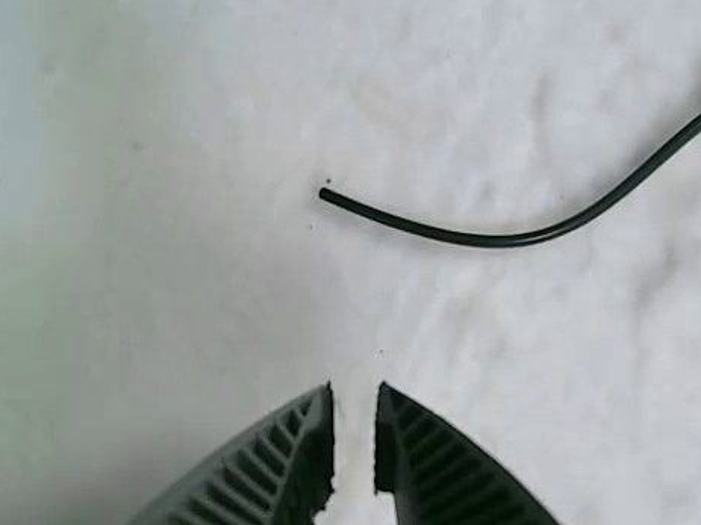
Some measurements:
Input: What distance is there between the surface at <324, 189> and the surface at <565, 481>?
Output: approximately 0.085 metres
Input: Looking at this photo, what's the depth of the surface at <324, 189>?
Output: approximately 0.161 metres
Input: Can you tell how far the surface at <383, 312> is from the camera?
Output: approximately 0.159 metres
